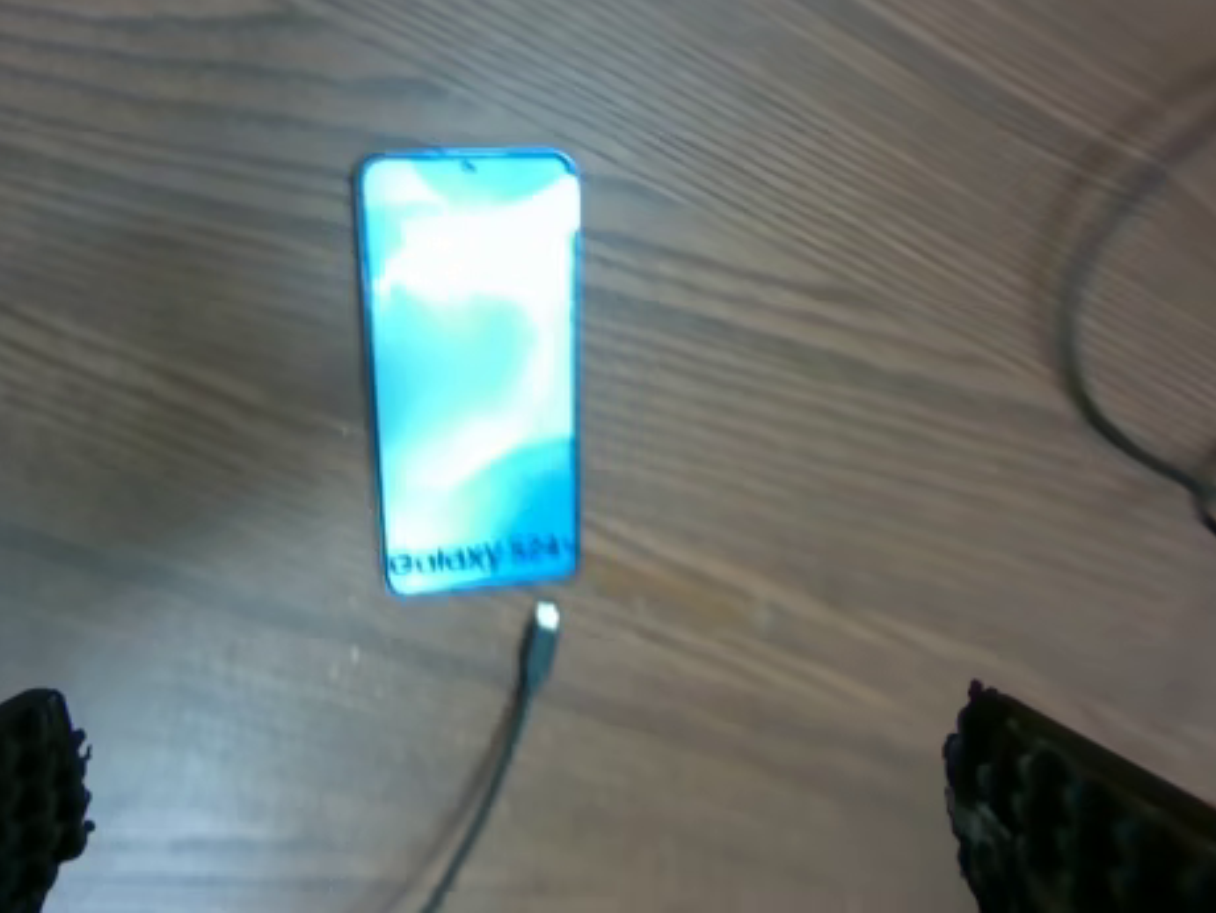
Planning a pinch grasp: is the phone narrower than the 200 millimeters finger gap?
Yes.
What's the distance from my viewpoint to the phone in millimeters? Tell me briefly.
The phone sits about 289 millimeters away.
The length of the phone is what in millimeters? Tell me briefly.
About 156 millimeters.
